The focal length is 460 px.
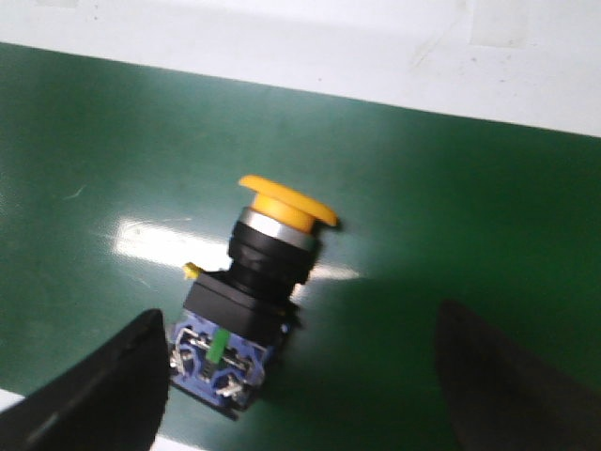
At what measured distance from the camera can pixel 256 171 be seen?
0.19m

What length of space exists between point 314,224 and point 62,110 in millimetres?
126

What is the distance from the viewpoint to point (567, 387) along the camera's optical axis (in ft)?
0.25

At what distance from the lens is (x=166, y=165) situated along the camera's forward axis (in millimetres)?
199

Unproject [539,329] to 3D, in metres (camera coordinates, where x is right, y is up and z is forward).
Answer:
(0.089, -0.042, 0.171)

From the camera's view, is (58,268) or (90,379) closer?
(90,379)

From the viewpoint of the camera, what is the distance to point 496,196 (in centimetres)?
18.1

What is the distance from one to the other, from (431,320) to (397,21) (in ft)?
0.60

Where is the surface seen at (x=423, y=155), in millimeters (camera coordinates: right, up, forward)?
(51, 24, 187)

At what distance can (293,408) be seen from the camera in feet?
0.58

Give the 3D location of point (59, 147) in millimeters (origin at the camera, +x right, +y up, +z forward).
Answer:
(-105, 30, 206)

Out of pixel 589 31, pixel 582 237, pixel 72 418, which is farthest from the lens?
pixel 589 31

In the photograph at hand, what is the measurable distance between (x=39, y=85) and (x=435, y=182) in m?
0.18

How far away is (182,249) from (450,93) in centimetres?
17.1

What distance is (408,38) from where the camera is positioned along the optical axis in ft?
0.89

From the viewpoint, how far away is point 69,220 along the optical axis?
19.9 centimetres

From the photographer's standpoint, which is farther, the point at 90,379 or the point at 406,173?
the point at 406,173

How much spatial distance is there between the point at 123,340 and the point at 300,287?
0.317 feet

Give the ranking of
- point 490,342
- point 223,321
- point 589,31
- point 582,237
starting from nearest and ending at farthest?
point 490,342, point 223,321, point 582,237, point 589,31

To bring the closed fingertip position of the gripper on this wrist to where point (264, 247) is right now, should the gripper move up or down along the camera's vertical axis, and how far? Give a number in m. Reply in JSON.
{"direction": "up", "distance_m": 0.021}

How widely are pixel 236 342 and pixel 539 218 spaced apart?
0.12 m

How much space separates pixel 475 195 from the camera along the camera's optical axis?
0.18 meters

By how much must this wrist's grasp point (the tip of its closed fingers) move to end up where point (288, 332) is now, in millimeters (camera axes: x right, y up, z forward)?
(-6, -14, 65)

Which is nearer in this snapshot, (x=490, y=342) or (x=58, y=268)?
(x=490, y=342)

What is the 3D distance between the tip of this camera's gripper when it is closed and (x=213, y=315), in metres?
0.05

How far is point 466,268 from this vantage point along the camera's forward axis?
178 millimetres

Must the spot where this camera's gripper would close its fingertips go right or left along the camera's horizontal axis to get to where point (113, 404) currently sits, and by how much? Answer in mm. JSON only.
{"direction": "left", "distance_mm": 36}
